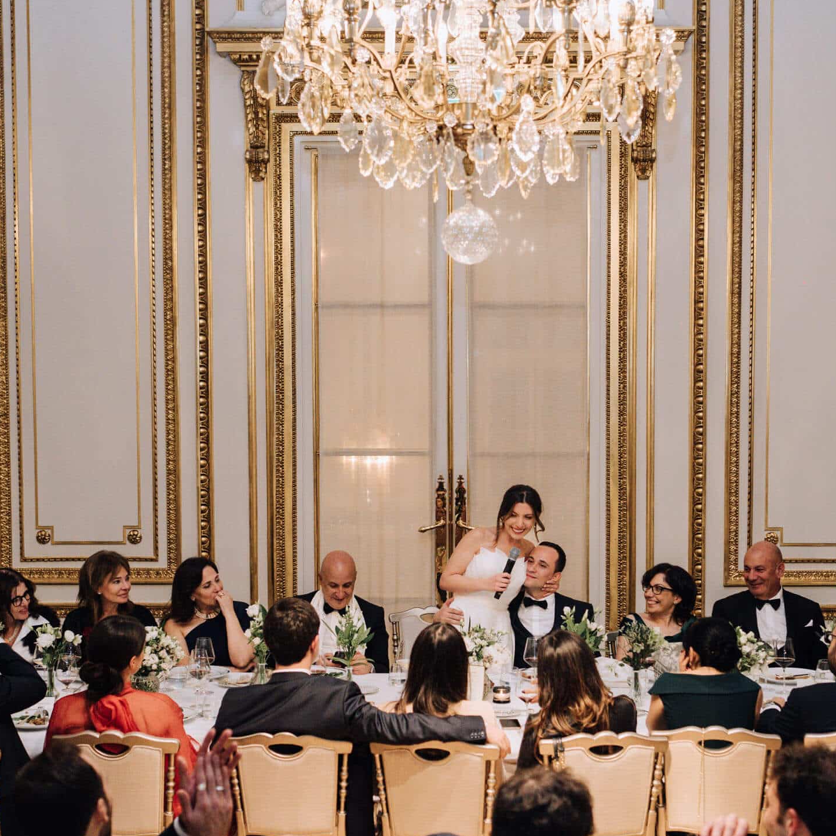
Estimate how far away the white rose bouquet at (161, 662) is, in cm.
464.1
